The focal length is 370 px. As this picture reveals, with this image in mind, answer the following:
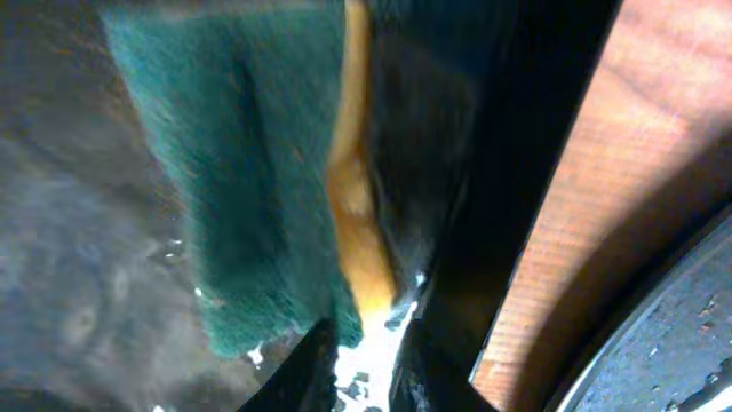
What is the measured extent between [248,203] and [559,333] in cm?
12.6

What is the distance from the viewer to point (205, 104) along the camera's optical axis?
0.375ft

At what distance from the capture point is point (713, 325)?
0.466ft

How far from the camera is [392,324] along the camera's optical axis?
0.435 feet

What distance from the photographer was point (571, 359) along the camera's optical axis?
148 mm

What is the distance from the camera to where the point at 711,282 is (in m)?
0.14

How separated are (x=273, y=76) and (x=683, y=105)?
0.429 feet

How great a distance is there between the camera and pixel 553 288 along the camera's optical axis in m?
0.14

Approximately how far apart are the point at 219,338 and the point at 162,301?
0.080ft

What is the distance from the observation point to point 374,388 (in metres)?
0.14

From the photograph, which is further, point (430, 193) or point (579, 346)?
point (579, 346)

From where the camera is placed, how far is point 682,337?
143 millimetres

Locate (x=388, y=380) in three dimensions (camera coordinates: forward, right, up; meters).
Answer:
(0.138, 0.007, -0.065)

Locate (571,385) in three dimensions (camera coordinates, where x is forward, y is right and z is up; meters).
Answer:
(0.142, 0.078, -0.069)

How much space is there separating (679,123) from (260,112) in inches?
5.37

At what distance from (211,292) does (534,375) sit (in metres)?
0.13

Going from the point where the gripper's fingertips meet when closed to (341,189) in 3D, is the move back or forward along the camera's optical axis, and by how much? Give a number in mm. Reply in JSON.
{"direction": "forward", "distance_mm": 23}

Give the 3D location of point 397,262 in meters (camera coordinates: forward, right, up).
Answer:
(0.130, 0.010, -0.019)

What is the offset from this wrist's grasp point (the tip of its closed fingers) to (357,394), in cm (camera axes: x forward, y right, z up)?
(4.5, -0.4, -3.7)

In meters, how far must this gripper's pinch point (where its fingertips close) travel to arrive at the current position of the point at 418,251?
0.04

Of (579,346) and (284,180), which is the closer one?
(284,180)

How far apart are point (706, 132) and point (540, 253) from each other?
0.219 feet

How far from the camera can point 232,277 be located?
12.9 cm

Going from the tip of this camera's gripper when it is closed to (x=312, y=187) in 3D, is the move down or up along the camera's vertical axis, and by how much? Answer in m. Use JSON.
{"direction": "up", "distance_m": 0.040}

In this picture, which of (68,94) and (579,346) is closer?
(68,94)
